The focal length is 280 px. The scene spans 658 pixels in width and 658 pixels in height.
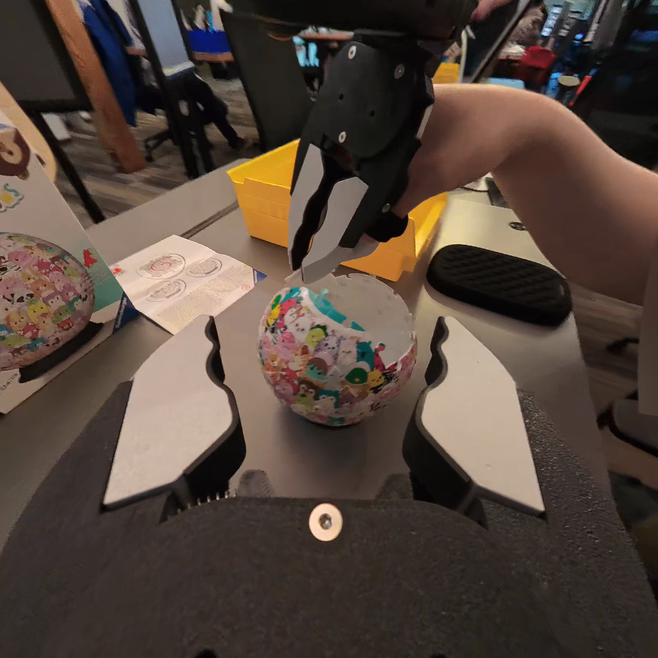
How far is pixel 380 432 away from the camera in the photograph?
0.825ft

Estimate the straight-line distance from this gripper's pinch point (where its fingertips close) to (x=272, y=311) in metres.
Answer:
0.062

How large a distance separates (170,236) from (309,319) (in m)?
0.422

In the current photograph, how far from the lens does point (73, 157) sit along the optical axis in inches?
109.69

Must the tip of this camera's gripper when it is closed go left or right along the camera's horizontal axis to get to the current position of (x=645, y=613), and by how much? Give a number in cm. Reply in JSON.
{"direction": "right", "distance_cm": 5.0}

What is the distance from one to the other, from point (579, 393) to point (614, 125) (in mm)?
1845

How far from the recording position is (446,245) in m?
0.477

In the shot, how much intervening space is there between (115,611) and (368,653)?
3.6cm

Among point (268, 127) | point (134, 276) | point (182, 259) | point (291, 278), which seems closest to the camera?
point (291, 278)

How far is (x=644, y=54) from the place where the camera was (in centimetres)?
111.9

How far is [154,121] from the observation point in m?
3.613

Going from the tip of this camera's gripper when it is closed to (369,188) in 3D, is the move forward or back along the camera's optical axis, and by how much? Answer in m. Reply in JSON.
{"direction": "forward", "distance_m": 0.022}

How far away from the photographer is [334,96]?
169mm

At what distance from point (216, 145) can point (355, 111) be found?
3705mm

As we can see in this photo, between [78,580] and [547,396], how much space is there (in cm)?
35.5

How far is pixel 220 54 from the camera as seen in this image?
5.730 feet

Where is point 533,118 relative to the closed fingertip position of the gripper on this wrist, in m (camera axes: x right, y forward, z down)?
(0.132, 0.033, -0.127)

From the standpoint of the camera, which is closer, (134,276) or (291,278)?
(291,278)

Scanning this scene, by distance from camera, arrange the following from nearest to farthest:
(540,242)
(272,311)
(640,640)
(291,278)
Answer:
1. (640,640)
2. (272,311)
3. (291,278)
4. (540,242)

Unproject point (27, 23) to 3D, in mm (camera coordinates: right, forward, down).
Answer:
(-607, 555, -614)

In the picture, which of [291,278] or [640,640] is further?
[291,278]

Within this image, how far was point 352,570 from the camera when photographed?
0.044 meters

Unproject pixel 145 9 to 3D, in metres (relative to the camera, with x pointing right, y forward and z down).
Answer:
(-0.403, 0.606, -0.702)

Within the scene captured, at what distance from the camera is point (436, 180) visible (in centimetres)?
18.9

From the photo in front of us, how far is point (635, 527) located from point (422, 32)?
0.465 m

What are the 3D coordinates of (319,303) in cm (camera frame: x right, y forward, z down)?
(-0.6, 17.6, -1.6)

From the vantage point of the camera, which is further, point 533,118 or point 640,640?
point 533,118
